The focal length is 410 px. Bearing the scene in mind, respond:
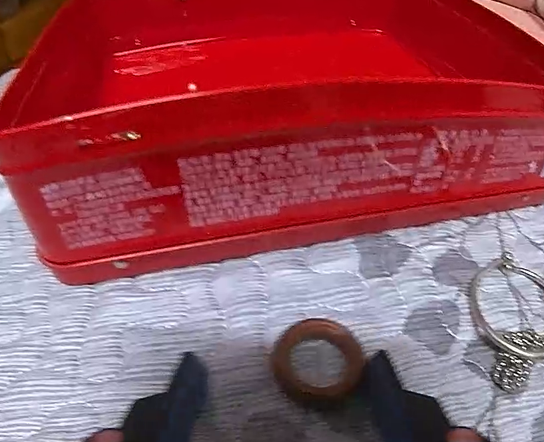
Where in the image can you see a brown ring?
(318, 365)

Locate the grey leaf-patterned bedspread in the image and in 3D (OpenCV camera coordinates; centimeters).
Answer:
[17, 334], at (-9.5, 4.0, 12.6)

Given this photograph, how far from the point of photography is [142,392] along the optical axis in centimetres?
11.5

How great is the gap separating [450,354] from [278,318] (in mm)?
61

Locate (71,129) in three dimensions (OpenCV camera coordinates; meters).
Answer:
(-0.054, -0.025, 0.099)

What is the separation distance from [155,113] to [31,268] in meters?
0.094

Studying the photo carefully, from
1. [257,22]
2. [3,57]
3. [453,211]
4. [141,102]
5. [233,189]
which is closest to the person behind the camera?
[141,102]

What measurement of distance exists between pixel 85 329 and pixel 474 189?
16.1 cm

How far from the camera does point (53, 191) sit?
111mm

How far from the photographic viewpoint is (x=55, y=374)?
0.117 meters

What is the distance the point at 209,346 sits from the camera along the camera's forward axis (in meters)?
0.128

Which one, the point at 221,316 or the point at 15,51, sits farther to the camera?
the point at 15,51

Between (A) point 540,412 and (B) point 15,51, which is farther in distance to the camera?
(B) point 15,51

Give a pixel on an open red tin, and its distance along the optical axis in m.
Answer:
[284, 173], 0.129 m

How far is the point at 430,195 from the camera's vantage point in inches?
6.03

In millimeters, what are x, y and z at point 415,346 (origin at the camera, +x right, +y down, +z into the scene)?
(49, 42, 128)

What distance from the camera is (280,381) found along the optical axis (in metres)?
0.119

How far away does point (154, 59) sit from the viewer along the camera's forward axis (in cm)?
28.6

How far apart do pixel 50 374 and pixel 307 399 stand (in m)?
0.086

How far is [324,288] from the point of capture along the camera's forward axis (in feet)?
0.475
